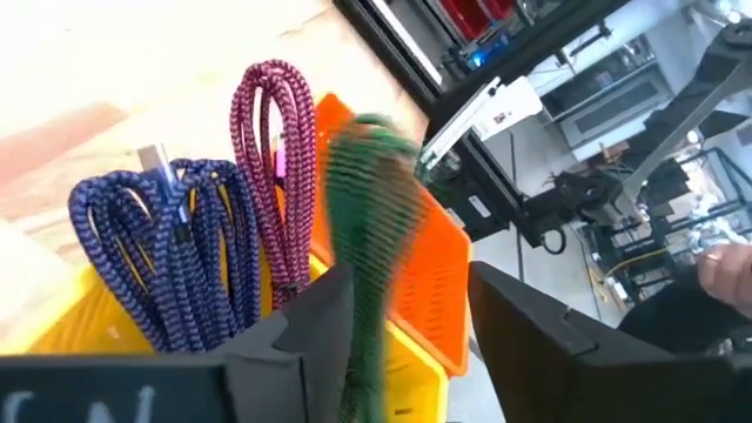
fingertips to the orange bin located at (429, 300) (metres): 0.16
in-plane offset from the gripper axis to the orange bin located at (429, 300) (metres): 0.02 right and 0.09 down
